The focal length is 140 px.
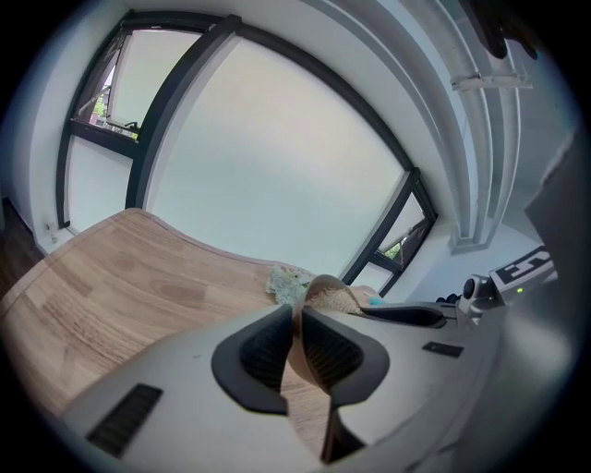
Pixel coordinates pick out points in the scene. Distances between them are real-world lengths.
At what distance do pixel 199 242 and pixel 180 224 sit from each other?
0.454m

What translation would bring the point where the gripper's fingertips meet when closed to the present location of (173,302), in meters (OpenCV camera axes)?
(-0.244, 0.083, 0.093)

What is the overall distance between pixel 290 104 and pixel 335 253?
106.1 cm

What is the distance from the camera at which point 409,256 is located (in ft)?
4.849

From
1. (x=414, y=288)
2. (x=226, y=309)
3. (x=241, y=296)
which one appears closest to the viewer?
(x=226, y=309)

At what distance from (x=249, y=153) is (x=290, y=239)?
57.4 cm

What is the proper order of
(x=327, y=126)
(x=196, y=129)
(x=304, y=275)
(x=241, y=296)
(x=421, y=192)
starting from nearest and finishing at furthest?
1. (x=241, y=296)
2. (x=304, y=275)
3. (x=196, y=129)
4. (x=327, y=126)
5. (x=421, y=192)

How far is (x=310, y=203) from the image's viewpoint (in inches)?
33.94

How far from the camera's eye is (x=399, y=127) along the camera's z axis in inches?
25.67

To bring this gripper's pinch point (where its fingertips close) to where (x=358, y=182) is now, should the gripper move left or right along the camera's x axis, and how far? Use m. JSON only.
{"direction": "right", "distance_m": 0.444}

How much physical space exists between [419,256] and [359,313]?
1994 mm

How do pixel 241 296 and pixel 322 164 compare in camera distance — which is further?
pixel 322 164

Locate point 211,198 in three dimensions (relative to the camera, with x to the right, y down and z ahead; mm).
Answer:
(-449, -189, 683)

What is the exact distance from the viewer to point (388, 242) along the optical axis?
141.2 centimetres

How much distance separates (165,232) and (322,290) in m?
0.482

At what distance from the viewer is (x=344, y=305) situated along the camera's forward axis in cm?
13.3

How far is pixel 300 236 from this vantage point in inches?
37.03

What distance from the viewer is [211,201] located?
69.0 cm

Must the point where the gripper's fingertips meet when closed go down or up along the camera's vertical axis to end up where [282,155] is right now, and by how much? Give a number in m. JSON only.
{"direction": "up", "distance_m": 0.473}

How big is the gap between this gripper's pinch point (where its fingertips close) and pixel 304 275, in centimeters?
27.0

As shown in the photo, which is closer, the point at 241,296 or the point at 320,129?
the point at 241,296

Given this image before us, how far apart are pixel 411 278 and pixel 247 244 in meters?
1.919

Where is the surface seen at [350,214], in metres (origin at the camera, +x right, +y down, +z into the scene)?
(0.416, -0.134, 0.985)

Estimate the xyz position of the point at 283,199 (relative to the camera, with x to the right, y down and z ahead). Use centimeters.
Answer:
(-6.6, -19.9, 80.1)

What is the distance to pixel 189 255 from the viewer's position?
335 mm

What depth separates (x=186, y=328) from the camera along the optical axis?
0.594 ft

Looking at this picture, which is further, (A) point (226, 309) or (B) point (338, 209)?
(B) point (338, 209)
